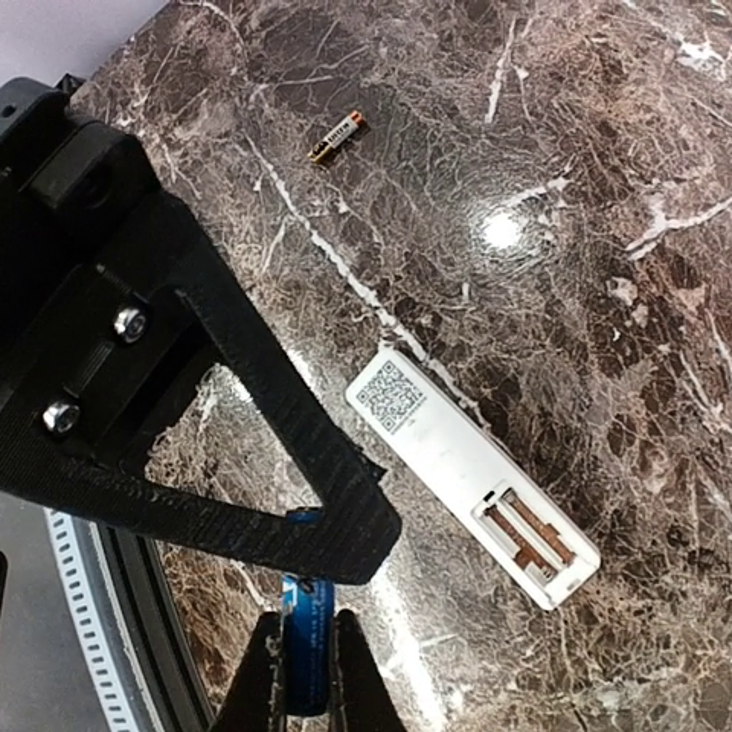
pointing at the blue battery: required horizontal and vertical move
(Unit: centimetres) Answer in JSON. Use signs: + is right and down.
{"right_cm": 0.0, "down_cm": -1.1}
